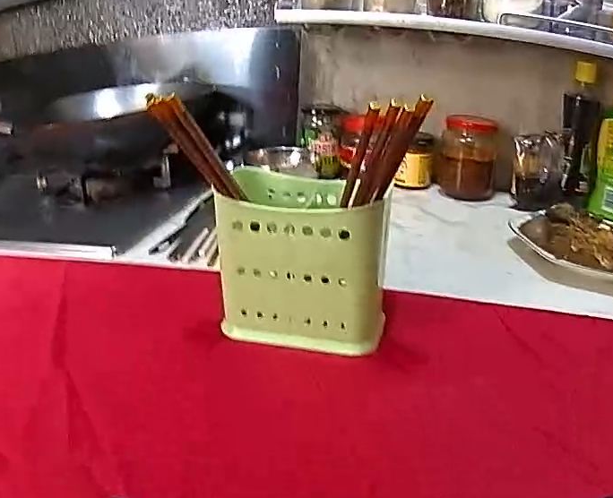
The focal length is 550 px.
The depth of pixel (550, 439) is 35.7 centimeters.
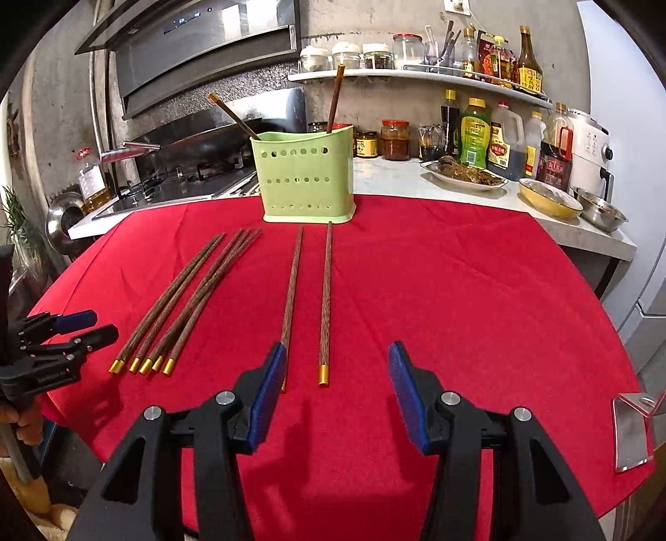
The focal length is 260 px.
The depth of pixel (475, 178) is 47.9 centimeters.
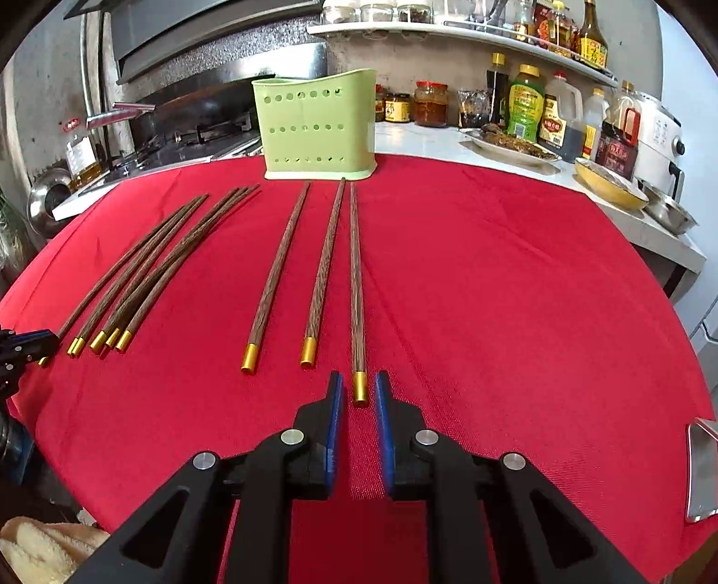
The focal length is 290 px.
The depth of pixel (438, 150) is 45.8 centimeters.
